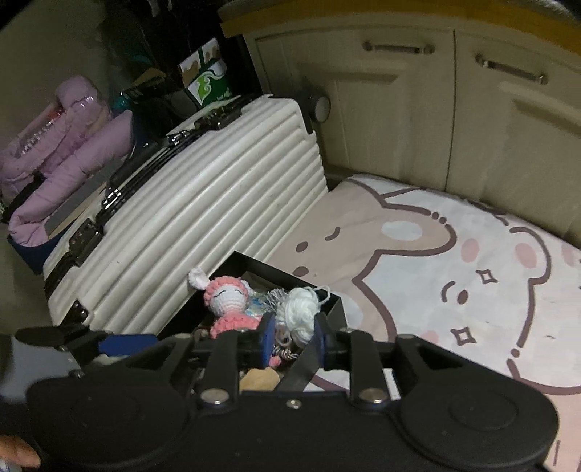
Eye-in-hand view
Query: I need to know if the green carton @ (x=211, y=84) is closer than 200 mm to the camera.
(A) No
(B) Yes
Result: (A)
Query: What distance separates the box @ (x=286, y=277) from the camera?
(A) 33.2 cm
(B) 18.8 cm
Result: (A)
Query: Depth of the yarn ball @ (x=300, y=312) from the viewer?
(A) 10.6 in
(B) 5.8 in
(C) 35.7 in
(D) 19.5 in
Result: (A)
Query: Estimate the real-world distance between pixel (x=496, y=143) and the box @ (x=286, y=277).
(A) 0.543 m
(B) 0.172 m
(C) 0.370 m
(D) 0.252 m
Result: (C)
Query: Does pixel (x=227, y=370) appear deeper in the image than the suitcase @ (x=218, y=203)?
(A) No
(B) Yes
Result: (A)
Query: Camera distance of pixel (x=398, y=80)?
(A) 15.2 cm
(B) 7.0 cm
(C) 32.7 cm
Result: (C)
